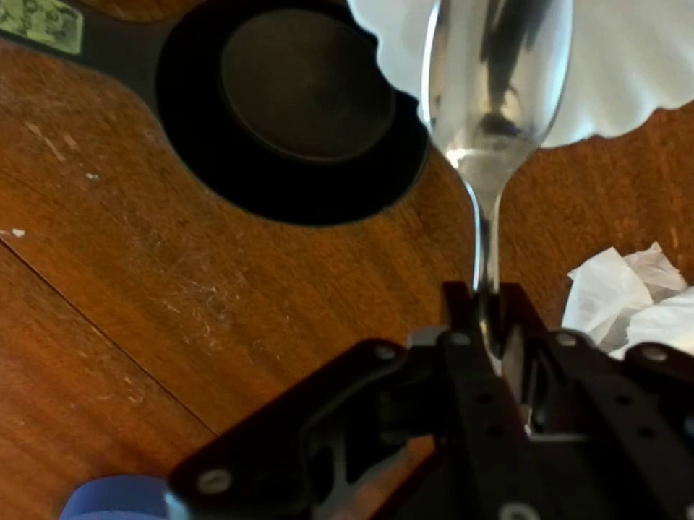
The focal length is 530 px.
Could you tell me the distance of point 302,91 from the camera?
21.6cm

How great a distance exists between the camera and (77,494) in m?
0.37

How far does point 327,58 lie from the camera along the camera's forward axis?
20.8cm

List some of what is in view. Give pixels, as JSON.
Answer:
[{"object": "white cupcake holder", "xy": [647, 58]}, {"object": "silver spoon", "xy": [496, 80]}]

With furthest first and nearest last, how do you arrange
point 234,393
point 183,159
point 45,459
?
1. point 45,459
2. point 234,393
3. point 183,159

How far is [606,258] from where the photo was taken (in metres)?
0.25

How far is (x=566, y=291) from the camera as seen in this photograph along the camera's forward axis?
0.878ft

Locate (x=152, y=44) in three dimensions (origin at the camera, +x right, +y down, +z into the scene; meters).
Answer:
(-0.061, -0.069, 0.173)

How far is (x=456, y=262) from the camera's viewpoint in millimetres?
261

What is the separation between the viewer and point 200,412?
32.8 centimetres

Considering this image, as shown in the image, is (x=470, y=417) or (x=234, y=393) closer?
(x=470, y=417)

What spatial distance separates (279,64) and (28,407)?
0.26 meters

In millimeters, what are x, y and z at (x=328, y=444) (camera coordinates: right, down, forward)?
(-3, 34, 98)

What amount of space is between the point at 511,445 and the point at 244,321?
8.63 inches

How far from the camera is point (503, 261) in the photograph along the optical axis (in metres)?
0.26

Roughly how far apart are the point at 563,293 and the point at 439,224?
7.9 cm

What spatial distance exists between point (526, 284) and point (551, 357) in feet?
0.51

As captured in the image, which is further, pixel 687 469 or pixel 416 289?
pixel 416 289
